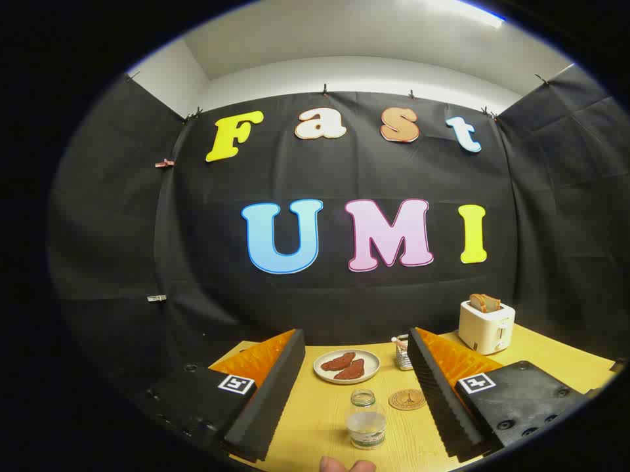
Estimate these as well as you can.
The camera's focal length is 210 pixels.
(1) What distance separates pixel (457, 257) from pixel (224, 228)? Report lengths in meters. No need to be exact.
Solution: 0.94 meters
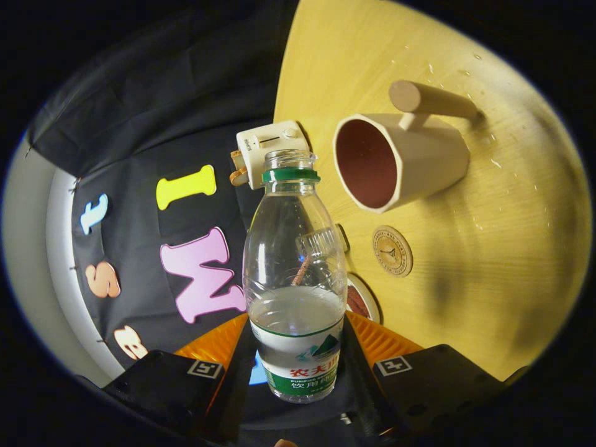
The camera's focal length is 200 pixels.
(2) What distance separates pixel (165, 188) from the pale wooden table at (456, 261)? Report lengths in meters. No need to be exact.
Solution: 0.94 meters
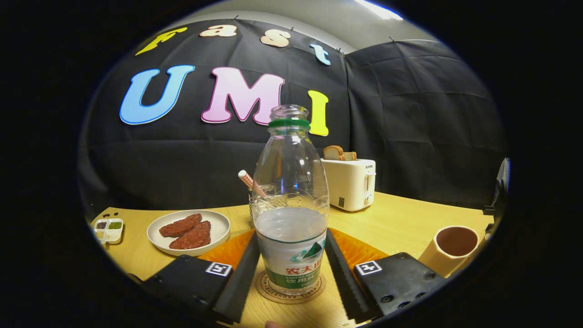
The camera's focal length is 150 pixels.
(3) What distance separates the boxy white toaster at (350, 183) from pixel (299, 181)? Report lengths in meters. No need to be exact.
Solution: 0.32 meters
